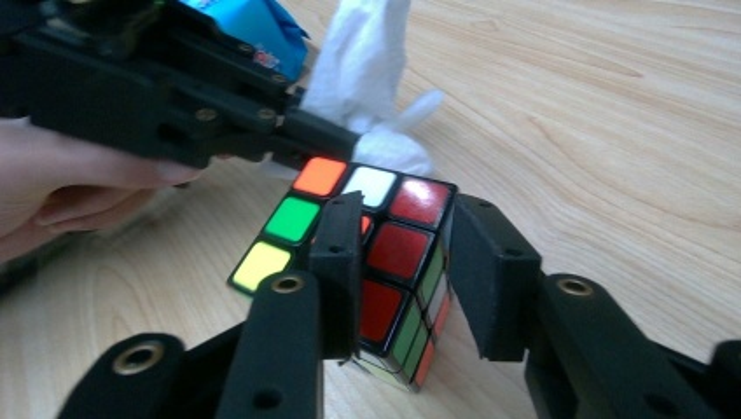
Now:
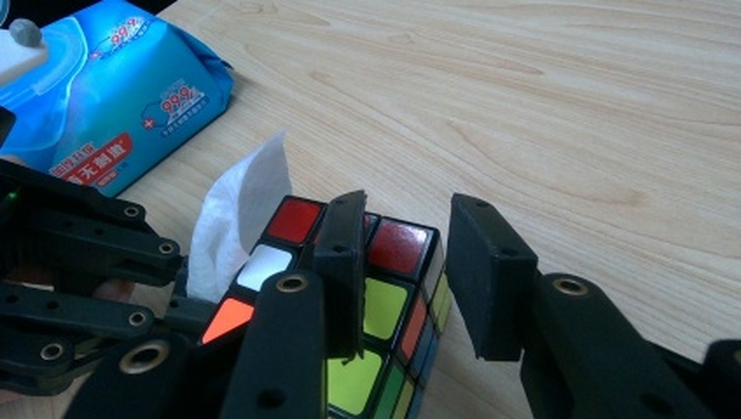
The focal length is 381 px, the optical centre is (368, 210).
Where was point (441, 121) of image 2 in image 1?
[522, 115]
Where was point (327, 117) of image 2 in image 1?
[400, 98]
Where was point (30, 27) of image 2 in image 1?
out of view
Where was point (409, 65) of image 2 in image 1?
[492, 53]
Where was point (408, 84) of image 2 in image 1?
[489, 73]
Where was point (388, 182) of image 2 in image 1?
[461, 172]
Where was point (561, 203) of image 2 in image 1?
[652, 218]
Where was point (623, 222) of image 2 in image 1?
[724, 248]
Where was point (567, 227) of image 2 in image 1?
[656, 245]
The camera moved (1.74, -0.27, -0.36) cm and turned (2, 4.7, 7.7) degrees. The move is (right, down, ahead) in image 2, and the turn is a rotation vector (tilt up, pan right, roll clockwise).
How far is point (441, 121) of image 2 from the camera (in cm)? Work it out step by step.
In image 1: (522, 115)
Lens distortion: small
With the camera's turn undone = (522, 115) rotated by (-2, -4.7, -7.7) degrees = (473, 114)
Disparity in x = 473 - 441 = 32 px
Pixels from centre = 473 - 368 = 105 px
Depth = (focal length * move right - pixels from centre * move ahead) / disparity = (381 * 1.74 - 105 * (-0.36)) / 32 = (662.94 - (-37.8)) / 32 = 700.74 / 32 = 21.9 cm
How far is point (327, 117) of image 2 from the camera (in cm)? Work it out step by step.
In image 1: (400, 98)
Lens distortion: small
With the camera's turn undone = (400, 98) rotated by (-2, -4.7, -7.7) degrees = (354, 111)
Disparity in x = 354 - 327 = 27 px
Pixels from centre = 354 - 368 = -14 px
Depth = (focal length * move right - pixels from centre * move ahead) / disparity = (381 * 1.74 - (-14) * (-0.36)) / 27 = (662.94 - 5.04) / 27 = 657.9 / 27 = 24.4 cm
